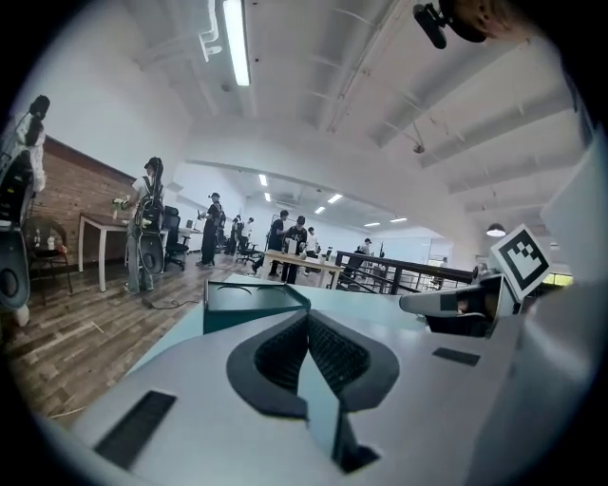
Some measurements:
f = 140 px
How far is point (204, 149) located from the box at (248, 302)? I get 3.32 metres.
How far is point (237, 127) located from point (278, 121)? I get 0.86 metres.
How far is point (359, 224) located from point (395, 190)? I get 2.74 metres.
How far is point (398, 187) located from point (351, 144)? I get 1.45 metres.
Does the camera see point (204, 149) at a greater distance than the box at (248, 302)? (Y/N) Y.
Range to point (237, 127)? It's 2.29 metres away.
